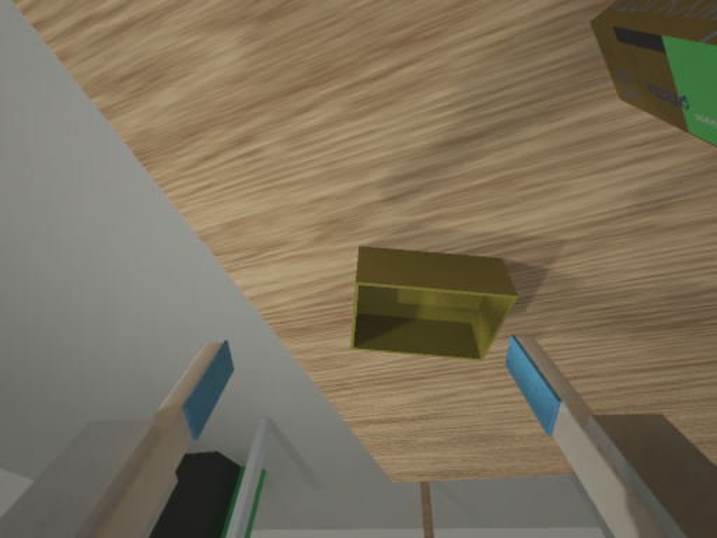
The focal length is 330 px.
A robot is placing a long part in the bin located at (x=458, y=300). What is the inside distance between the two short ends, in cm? ~7 cm.
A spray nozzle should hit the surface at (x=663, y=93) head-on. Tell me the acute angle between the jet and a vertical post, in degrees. ~90 degrees.
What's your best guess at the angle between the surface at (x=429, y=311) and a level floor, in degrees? ~1 degree.
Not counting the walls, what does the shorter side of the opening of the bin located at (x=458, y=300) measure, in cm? ~5 cm.
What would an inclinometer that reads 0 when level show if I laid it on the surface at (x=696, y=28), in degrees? ~90 degrees.
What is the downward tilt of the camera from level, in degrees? ~49 degrees.
